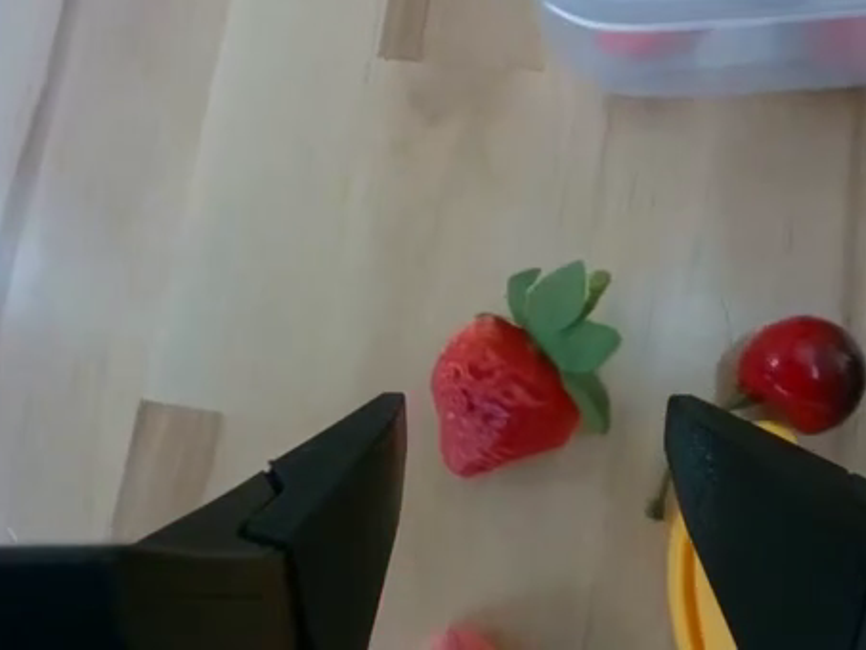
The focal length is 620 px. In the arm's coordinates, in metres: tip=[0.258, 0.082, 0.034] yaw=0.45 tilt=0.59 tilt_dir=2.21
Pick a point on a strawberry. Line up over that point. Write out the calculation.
Strawberry: at (517, 385)
Where the gripper would land: (541, 424)
Error right in the image ≈ -0.004 m
Error up in the image ≈ 0.008 m
Image right, in the arm's axes = (cos(yaw), sin(yaw)) = (cos(0.45), sin(0.45)) = (0.900, 0.435)
Image up, in the arm's axes = (-sin(yaw), cos(yaw)) = (-0.435, 0.900)
Move = error right * image right + error up * image up = -0.004 * (0.900, 0.435) + 0.008 * (-0.435, 0.900) = (-0.007, 0.005) m
Target = tip + move = (0.258, 0.082) + (-0.007, 0.005) = (0.251, 0.087) m
Length of the move = sqrt((-0.007)^2 + 0.005^2) = 0.009 m
Lined up to begin with (within 0.02 m)? 0.009 < 0.02, so yes
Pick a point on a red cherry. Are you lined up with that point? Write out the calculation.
Red cherry: at (801, 371)
Where the gripper would land: (541, 424)
Error right in the image ≈ 0.054 m
Error up in the image ≈ 0.011 m
Image right, in the arm's axes = (cos(yaw), sin(yaw)) = (cos(0.45), sin(0.45)) = (0.900, 0.435)
Image up, in the arm's axes = (-sin(yaw), cos(yaw)) = (-0.435, 0.900)
Move = error right * image right + error up * image up = 0.054 * (0.900, 0.435) + 0.011 * (-0.435, 0.900) = (0.044, 0.033) m
Target = tip + move = (0.258, 0.082) + (0.044, 0.033) = (0.302, 0.115) m
Length of the move = sqrt(0.044^2 + 0.033^2) = 0.055 m
Lined up (within 0.02 m)? 0.055 >= 0.02, so no
